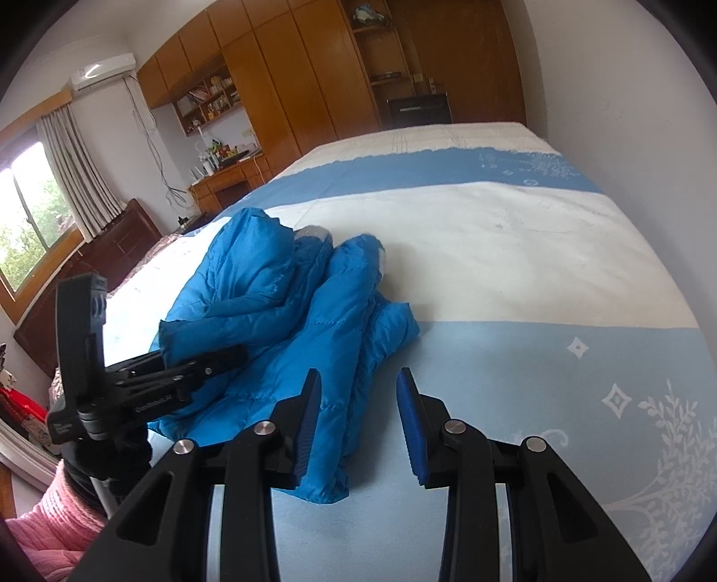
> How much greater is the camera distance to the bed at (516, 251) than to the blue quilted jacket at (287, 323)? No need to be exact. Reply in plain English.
With the blue quilted jacket at (287, 323) set to zero depth, the bed at (516, 251) sits at 3 in.
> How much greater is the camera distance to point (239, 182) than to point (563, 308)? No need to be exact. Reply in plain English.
With point (563, 308) set to zero depth, point (239, 182) sits at 91 in.
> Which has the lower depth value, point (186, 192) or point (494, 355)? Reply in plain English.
Of point (186, 192) and point (494, 355), the camera is closer to point (494, 355).
